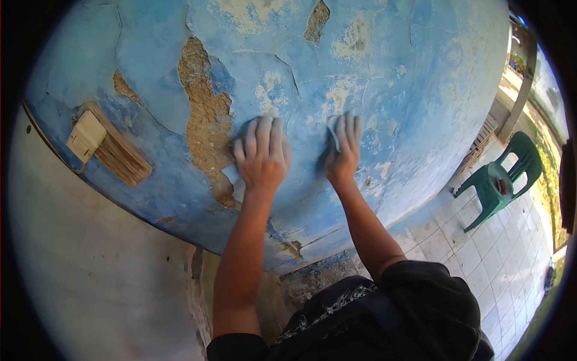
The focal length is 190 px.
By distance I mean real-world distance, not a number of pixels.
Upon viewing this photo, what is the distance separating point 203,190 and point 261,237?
6.56 inches

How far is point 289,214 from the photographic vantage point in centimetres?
60.8

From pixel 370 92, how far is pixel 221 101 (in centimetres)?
28.0

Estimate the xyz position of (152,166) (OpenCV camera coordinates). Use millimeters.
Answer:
(-266, -39, 278)

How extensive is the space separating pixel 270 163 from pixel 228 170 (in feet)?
0.348

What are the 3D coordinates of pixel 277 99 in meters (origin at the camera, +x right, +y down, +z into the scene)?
(-0.024, -0.142, 0.280)

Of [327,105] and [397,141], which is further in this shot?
[397,141]

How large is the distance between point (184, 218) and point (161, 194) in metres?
0.119

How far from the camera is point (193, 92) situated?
21.8 centimetres

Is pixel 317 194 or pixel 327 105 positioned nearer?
pixel 327 105

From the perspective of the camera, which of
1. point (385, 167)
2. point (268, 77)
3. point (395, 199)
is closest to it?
point (268, 77)

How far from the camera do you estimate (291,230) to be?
2.319 feet

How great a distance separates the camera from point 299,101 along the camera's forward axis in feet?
0.964

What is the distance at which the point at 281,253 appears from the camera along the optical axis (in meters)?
0.906

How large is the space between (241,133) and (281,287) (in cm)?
137.9

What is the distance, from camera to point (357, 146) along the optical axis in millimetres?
387

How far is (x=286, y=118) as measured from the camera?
12.35 inches

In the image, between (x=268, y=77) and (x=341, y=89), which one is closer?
(x=268, y=77)

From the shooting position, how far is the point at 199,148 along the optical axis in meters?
0.297

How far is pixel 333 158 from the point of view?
394 millimetres

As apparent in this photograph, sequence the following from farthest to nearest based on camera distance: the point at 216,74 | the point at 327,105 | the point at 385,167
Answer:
the point at 385,167
the point at 327,105
the point at 216,74

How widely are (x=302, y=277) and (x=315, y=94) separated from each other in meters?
1.444

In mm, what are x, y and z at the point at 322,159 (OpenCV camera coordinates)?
(72, -64, 435)
